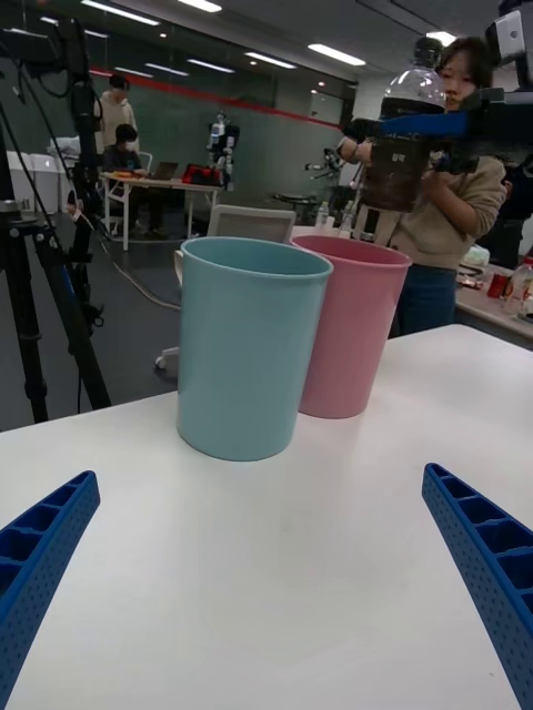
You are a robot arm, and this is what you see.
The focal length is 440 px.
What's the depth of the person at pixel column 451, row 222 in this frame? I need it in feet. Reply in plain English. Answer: Close to 4.5 ft.
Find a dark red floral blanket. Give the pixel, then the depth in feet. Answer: I can't tell, because I don't see any dark red floral blanket.
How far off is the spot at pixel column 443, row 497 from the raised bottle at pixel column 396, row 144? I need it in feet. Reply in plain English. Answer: Best guess: 1.3 ft.
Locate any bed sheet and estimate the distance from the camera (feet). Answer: I'd need a view that shows the bed sheet, and this one doesn't.
